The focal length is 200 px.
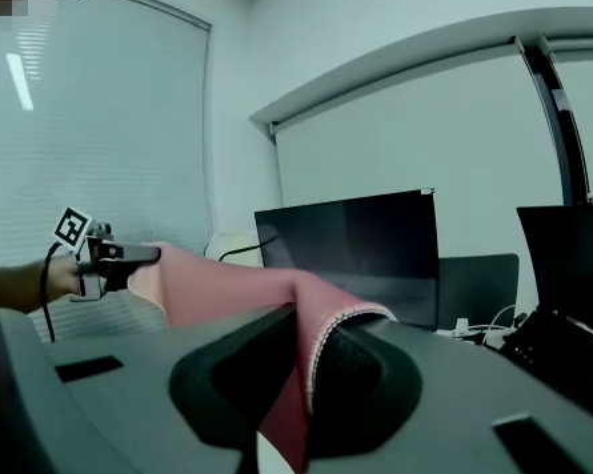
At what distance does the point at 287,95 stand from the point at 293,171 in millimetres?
408

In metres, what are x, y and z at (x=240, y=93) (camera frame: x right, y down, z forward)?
(-0.337, -0.823, 0.970)

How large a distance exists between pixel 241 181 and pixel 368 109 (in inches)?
28.36

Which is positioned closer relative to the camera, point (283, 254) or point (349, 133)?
point (283, 254)

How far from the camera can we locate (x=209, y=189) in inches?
34.51

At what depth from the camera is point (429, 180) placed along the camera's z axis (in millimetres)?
676

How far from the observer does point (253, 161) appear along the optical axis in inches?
42.11

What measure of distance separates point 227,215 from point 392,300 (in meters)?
0.79

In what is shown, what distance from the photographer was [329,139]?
2.980 feet

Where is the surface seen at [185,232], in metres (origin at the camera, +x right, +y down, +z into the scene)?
(-0.472, -0.010, 0.806)

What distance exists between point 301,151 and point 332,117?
244 mm

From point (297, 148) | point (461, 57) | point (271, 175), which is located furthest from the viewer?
point (271, 175)

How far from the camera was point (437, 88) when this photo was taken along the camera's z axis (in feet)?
1.84

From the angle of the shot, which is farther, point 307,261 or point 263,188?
point 263,188

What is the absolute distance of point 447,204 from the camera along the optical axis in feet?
2.15

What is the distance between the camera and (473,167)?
22.14 inches

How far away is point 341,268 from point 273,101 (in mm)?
885

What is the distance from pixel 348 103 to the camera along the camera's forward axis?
809mm

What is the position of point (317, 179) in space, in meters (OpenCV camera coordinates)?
(0.109, -0.295, 0.994)

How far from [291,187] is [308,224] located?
538 mm

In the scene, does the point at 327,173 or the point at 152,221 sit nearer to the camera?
the point at 152,221

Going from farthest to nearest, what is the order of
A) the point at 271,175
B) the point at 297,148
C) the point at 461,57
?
1. the point at 271,175
2. the point at 297,148
3. the point at 461,57

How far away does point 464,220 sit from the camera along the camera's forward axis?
62.5 centimetres
